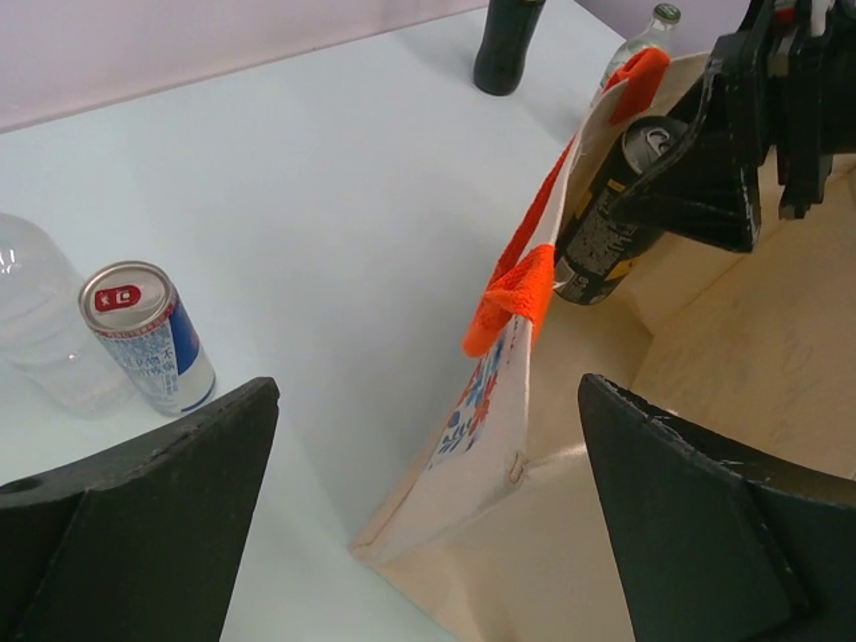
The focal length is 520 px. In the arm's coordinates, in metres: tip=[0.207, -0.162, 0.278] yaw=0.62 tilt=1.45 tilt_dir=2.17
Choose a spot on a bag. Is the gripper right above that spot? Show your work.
Bag: at (736, 341)
Where the gripper would land: (384, 541)
Error right in the image ≈ 0.237 m
Error up in the image ≈ 0.118 m
Image right, in the arm's axes = (cos(yaw), sin(yaw)) = (cos(0.62), sin(0.62)) = (0.814, 0.581)
Image up, in the arm's axes = (-sin(yaw), cos(yaw)) = (-0.581, 0.814)
Move = error right · image right + error up · image up = 0.237 · (0.814, 0.581) + 0.118 · (-0.581, 0.814) = (0.124, 0.234) m
Goal = tip + move = (0.207, -0.162) + (0.124, 0.234) = (0.331, 0.072) m
Distance to move = √(0.124² + 0.234²) = 0.265 m
Lined up (within 0.02 m)? 0.265 ≥ 0.02, so no
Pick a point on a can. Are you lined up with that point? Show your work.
Can: at (131, 306)
Where the gripper would land: (384, 541)
Error right in the image ≈ -0.159 m
Error up in the image ≈ 0.110 m
Image right, in the arm's axes = (cos(yaw), sin(yaw)) = (cos(0.62), sin(0.62)) = (0.814, 0.581)
Image up, in the arm's axes = (-sin(yaw), cos(yaw)) = (-0.581, 0.814)
Move = error right · image right + error up · image up = -0.159 · (0.814, 0.581) + 0.110 · (-0.581, 0.814) = (-0.193, -0.003) m
Goal = tip + move = (0.207, -0.162) + (-0.193, -0.003) = (0.014, -0.165) m
Distance to move = √((-0.193)² + (-0.003)²) = 0.193 m
Lined up (within 0.02 m)? 0.193 ≥ 0.02, so no
